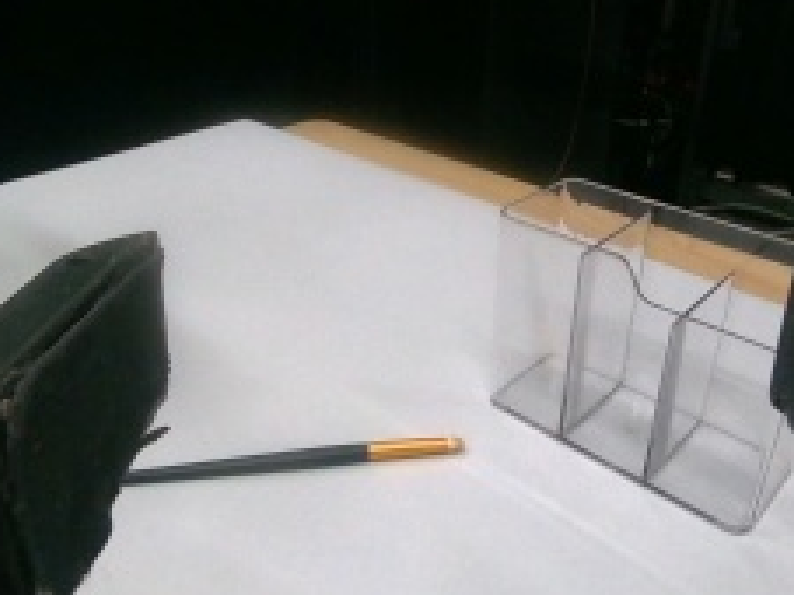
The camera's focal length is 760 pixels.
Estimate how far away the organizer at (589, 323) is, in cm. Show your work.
Actual size ≈ 11.5 cm
Edge pixels: (610, 462), (683, 210)
Size in the image = √((683 − 610)² + (462 − 210)²) = 262 px
Distance from the camera = focal length × actual size ÷ size in the image = 760 × 11.5 ÷ 262 = 33.4 cm
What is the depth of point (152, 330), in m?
0.092
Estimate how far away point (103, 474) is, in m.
0.081
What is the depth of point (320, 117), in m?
1.747
